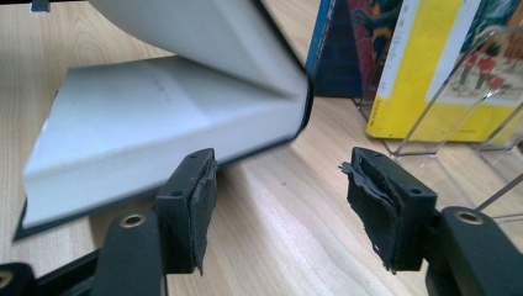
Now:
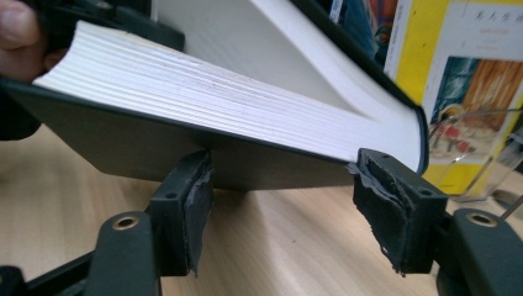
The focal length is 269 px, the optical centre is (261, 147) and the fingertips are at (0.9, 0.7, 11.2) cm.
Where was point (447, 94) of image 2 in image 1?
[489, 11]
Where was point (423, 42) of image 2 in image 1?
out of view
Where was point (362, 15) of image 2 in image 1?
out of view
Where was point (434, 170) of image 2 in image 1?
[452, 112]
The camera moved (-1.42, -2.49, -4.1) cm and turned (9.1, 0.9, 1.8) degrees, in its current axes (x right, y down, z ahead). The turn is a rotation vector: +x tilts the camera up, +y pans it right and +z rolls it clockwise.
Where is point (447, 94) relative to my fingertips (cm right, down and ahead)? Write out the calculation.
In image 1: (489, 11)
Lens distortion: small
With the camera's turn undone = (489, 11) rotated by (-9.1, -0.9, -1.8) degrees = (464, 56)
Disparity in y = 56 - 94 = -38 px
Pixels from centre = 56 - 147 = -91 px
Depth = (focal length × move down - pixels from centre × move ahead) / disparity = (269 × (-2.49) - (-91) × (-4.1)) / (-38) = (-669.81 - 373.1) / (-38) = -1042.91 / (-38) = 27.4 cm
Right of the camera ≈ 19.2 cm
Down from the camera ≈ -5.5 cm
Offset = (right, down, depth) - fingertips = (19.2, -5.5, 27.4) - (0.9, 0.7, 11.2) = (18.3, -6.2, 16.2) cm
Is that point where the fingertips would close? no
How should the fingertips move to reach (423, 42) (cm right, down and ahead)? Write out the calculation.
In image 1: out of view, so can't triangulate
Estimated depth ≈ 25.5 cm
Right of the camera ≈ 15.6 cm
Down from the camera ≈ -10.1 cm
Offset = (right, down, depth) - fingertips = (15.6, -10.1, 25.5) - (0.9, 0.7, 11.2) = (14.7, -10.8, 14.3) cm
Is that point where the fingertips would close? no
